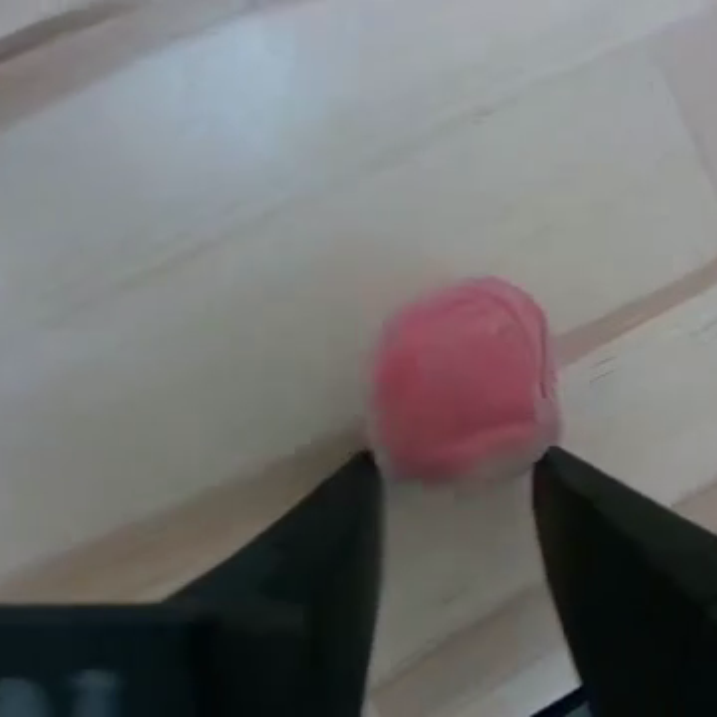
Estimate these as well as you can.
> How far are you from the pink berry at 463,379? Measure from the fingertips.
About 17 mm straight-line.
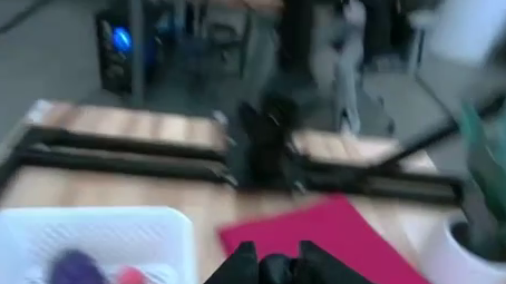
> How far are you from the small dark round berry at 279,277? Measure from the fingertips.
About 9 mm straight-line.
